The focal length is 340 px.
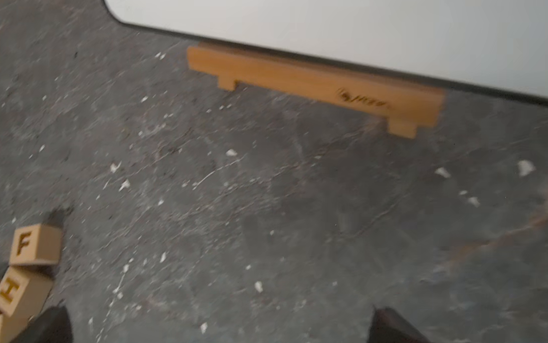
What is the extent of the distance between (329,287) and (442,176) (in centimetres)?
10.9

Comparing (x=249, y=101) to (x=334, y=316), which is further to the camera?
(x=249, y=101)

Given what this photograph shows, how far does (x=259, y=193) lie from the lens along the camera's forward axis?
28.3cm

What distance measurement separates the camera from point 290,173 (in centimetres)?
28.3

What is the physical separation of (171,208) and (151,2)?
0.565 feet

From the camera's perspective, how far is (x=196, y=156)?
30.5cm

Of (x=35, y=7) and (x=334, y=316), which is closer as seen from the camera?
(x=334, y=316)

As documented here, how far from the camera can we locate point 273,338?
25.1 centimetres

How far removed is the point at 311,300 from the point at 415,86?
0.152 m

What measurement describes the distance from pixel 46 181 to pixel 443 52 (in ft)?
1.233

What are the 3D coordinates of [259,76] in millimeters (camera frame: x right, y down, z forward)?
(-13, -70, 255)

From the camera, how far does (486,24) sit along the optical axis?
0.187m

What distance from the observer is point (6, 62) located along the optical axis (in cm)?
41.2

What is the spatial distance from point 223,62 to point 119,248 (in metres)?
0.180

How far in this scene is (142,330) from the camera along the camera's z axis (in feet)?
0.884

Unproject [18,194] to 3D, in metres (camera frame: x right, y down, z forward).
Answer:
(-0.282, 0.024, 0.338)

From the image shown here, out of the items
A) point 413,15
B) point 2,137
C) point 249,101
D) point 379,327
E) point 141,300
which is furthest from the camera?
point 2,137

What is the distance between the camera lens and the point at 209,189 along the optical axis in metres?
0.293

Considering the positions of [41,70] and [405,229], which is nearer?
[405,229]

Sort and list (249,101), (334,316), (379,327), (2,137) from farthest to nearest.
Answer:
1. (2,137)
2. (249,101)
3. (334,316)
4. (379,327)

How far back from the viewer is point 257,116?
305mm

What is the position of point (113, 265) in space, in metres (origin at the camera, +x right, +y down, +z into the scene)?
(-0.144, 0.077, 0.291)

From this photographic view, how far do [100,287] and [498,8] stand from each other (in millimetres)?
333
